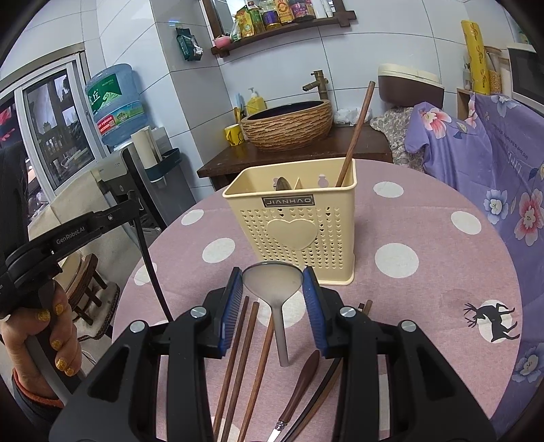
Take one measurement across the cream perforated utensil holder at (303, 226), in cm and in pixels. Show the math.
Real span ≈ 13.0 cm
Edge pixels: (236, 218), (354, 221)
Apparent span = √((354 - 236)² + (221 - 218)²) = 118 px
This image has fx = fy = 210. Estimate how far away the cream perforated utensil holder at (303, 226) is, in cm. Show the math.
Distance = focal length · real span / apparent span = 210 · 13.0 / 118 = 23.1 cm
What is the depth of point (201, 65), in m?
0.818
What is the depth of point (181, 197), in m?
1.007
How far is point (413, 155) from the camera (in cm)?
53.4
